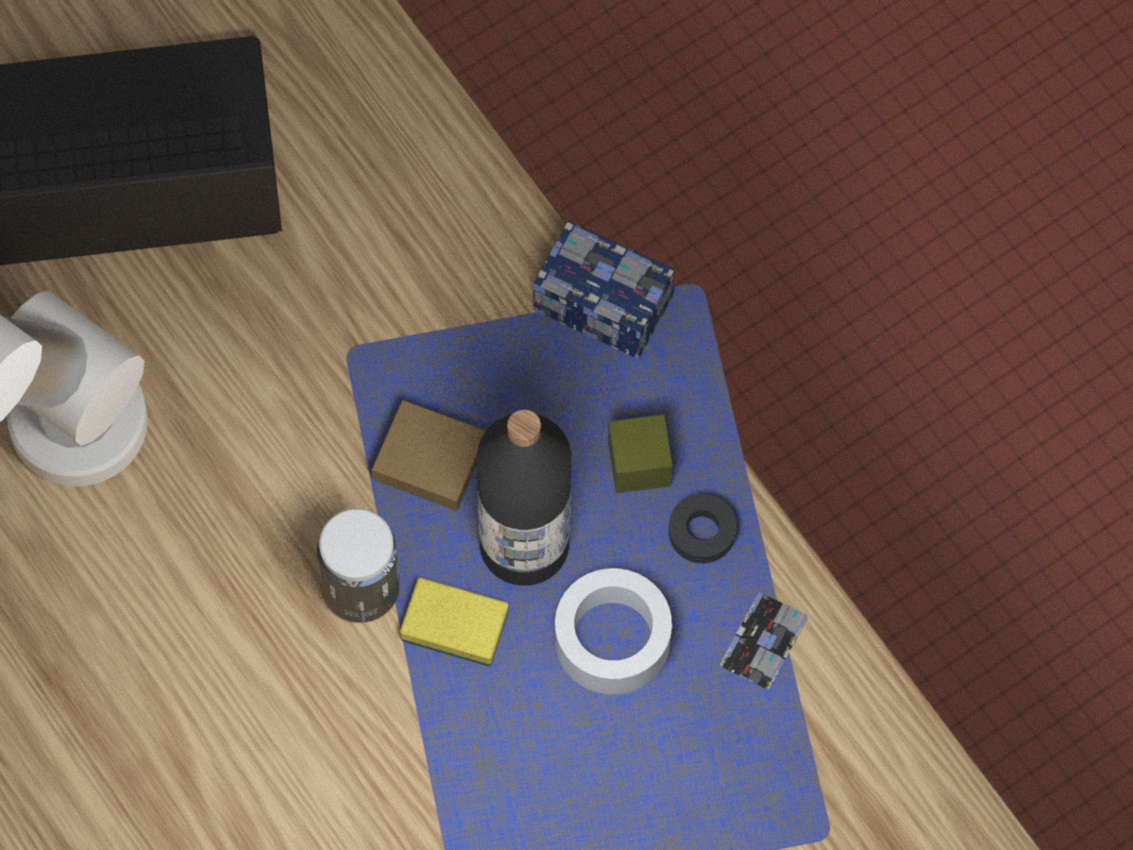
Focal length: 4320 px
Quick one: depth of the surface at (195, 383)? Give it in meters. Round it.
4.3 m.
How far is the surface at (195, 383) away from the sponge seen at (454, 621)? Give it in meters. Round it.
0.4 m.
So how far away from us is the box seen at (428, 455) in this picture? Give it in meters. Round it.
4.2 m.
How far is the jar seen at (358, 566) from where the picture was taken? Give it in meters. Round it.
4.1 m.
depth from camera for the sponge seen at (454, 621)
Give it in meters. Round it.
4.2 m.
